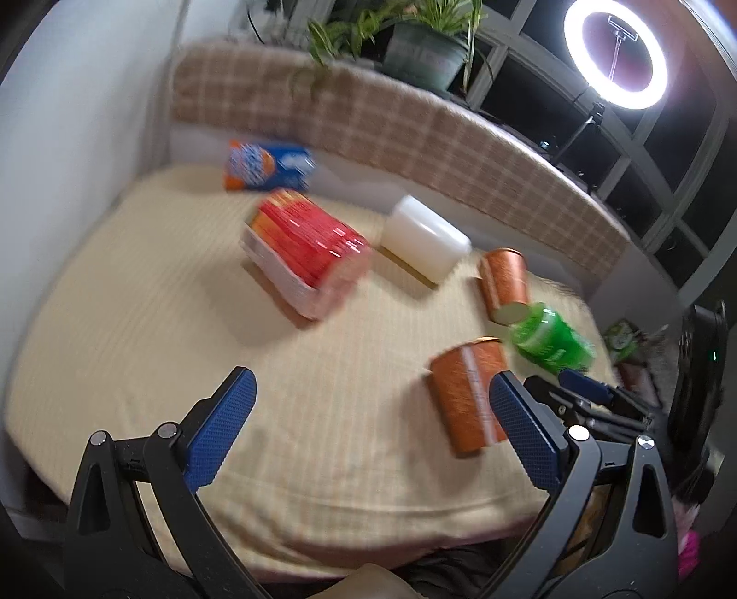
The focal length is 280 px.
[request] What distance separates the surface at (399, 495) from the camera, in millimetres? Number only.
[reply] 170
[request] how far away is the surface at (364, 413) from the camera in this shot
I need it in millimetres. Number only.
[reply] 209
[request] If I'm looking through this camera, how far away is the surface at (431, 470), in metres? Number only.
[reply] 0.191
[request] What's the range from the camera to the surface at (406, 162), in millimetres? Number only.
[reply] 381
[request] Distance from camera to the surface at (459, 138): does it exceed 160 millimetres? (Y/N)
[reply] Y
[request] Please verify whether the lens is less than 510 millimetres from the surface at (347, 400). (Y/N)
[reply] Y
